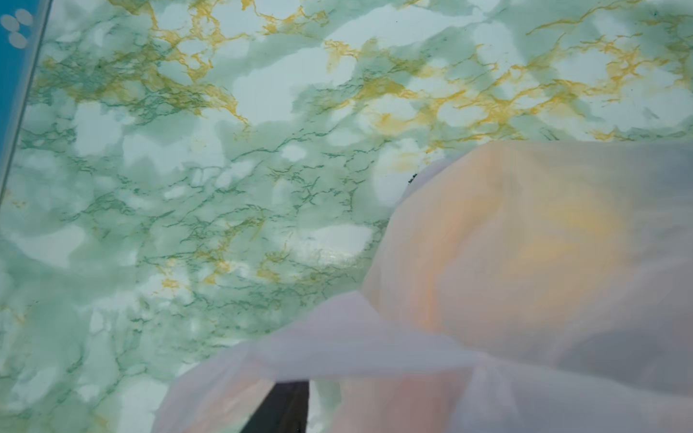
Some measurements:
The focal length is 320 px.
Operator: If you measured straight from the point at [147, 365] to the point at [156, 359] with a ruler, what would you get? [cm]
Robot: 0.8 cm.
Operator: Please tell me the depth of the point at [260, 256] as seen from the camera.
A) 15.4 cm
B) 7.4 cm
C) 22.3 cm
D) 10.7 cm
Robot: C)
Operator: What distance is there between the point at [371, 227] and the point at [153, 288]?
A) 4.6 cm
B) 6.9 cm
C) 10.4 cm
D) 15.6 cm
Robot: D)
Operator: Report the depth value at the point at [147, 365].
A) 10.7 cm
B) 15.9 cm
C) 23.7 cm
Robot: C)
Operator: What's the depth of the point at [156, 359] in this frame?
A) 44.9 cm
B) 23.5 cm
Robot: B)
Operator: Is the point at [371, 227] in excess of 10 cm from the lens?
A) Yes
B) No
Robot: A)
Operator: From the point at [578, 10], how far is the point at [19, 142]?
A) 64.1 cm
B) 42.1 cm
Robot: B)
